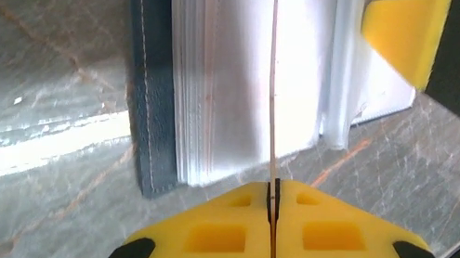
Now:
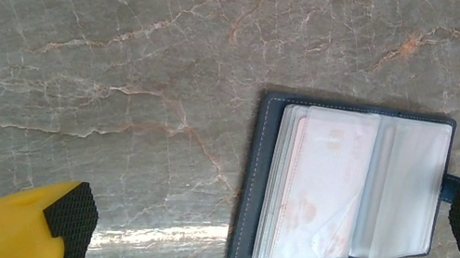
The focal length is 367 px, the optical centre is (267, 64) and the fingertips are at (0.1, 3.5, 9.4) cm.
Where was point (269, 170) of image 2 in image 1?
[170, 44]
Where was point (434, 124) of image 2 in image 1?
out of view
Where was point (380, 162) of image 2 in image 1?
[351, 2]
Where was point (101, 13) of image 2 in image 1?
out of view
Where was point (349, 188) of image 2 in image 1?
[311, 48]
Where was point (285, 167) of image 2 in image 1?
[198, 32]
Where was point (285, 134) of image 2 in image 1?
out of view
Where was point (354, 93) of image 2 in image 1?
out of view
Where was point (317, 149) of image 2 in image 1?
out of view
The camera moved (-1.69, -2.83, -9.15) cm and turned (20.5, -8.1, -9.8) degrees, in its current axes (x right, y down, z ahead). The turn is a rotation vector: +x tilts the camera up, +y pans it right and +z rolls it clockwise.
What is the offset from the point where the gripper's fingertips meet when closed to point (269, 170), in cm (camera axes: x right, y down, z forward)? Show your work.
Same point in image 1: (170, 44)
Lens distortion: small
Without the rotation = (170, 44) rotated by (-20.5, 8.1, 9.8) degrees = (215, 165)
Parallax in x = 215 - 269 = -54 px
Pixels from centre = 215 - 267 = -52 px
Depth = (focal length · move right - pixels from centre · move ahead) / parallax = (367 · (-1.69) - (-52) · (-9.15)) / (-54) = (-620.23 - 475.8) / (-54) = -1096.03 / (-54) = 20.3 cm
Right of the camera = (x - centre x) · depth / focal length = (269 - 267) · 20.3 / 367 = 0.1 cm
Down from the camera = (y - centre y) · depth / focal length = (170 - 64) · 20.3 / 367 = 5.9 cm
Offset = (right, down, depth) - fingertips = (0.1, 5.9, 20.3) - (0.1, 3.5, 9.4) = (0.0, 2.4, 10.9) cm
Between the fingers? no
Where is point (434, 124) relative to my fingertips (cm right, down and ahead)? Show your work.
Same point in image 1: out of view, so can't triangulate
Depth by eye ≈ 25.2 cm
Right of the camera = (x - centre x) · depth / focal length = (434 - 267) · 25.2 / 367 = 11.5 cm
Down from the camera = (y - centre y) · depth / focal length = (124 - 64) · 25.2 / 367 = 4.1 cm
Offset = (right, down, depth) - fingertips = (11.5, 4.1, 25.2) - (0.1, 3.5, 9.4) = (11.4, 0.6, 15.8) cm
Between the fingers? no
